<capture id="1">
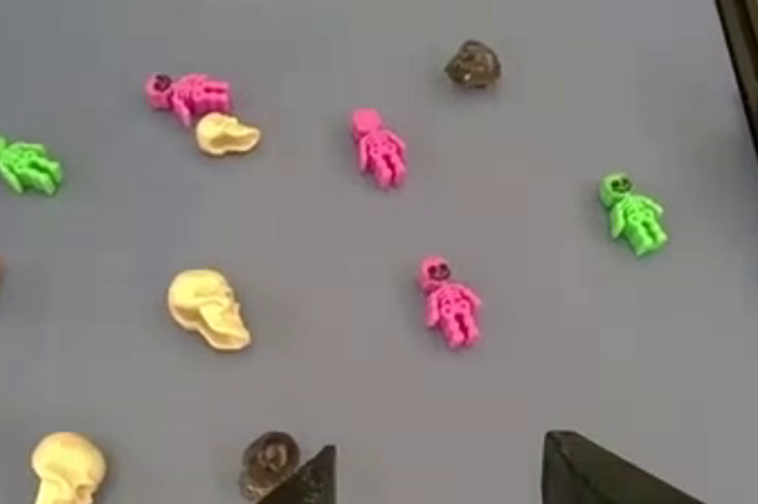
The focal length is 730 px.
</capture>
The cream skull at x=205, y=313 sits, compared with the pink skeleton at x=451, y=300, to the left in the photo.
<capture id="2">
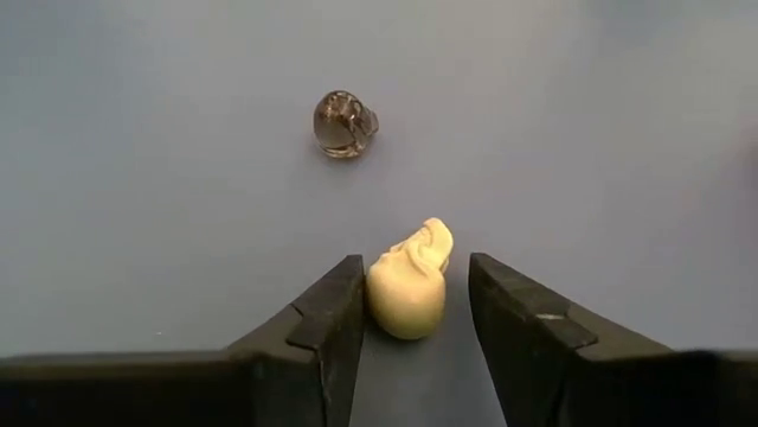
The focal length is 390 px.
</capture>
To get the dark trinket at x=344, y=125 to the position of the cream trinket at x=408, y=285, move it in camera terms 1.8 cm right, 4.5 cm down and 2.6 cm back.
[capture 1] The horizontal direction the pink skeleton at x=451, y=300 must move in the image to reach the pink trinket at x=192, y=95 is left.
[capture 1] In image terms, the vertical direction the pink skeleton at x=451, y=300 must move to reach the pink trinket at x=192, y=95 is up.
